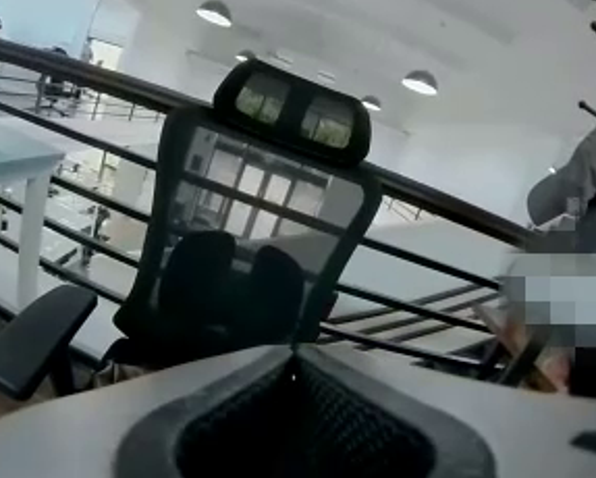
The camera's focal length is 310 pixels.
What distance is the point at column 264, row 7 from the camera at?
About 393.2cm.
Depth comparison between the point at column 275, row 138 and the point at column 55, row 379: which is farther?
The point at column 275, row 138, it's more distant.
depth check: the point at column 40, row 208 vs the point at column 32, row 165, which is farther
The point at column 40, row 208, I'd say.
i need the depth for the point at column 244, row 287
Around 68.8cm.
